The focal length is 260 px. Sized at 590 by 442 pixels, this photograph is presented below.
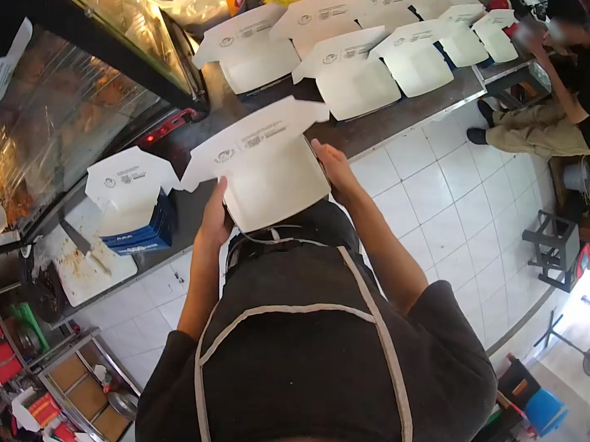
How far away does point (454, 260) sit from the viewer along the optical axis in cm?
147.5

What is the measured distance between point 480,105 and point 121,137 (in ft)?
6.72

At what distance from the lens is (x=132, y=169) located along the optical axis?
512 mm

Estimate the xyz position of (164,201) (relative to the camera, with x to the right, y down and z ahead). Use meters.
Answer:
(-0.312, -0.044, 0.549)

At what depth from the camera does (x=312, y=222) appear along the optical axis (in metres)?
0.50

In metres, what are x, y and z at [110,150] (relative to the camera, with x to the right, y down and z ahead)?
(-0.448, -0.167, 0.482)

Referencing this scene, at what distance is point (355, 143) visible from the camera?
0.62 m

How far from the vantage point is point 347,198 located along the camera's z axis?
1.418 ft

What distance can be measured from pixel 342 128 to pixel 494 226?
62.23 inches

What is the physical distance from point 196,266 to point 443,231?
151.6 centimetres

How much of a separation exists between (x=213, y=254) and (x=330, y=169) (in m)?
0.26

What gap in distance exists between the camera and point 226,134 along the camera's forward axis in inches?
13.51

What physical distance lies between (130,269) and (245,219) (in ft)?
1.40

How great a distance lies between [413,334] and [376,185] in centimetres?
128.4

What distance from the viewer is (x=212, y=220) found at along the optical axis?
0.43 meters

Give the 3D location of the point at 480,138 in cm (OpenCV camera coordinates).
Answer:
(124.3, -52.5, 129.1)

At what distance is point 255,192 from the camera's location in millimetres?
535

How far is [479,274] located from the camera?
1.50 m
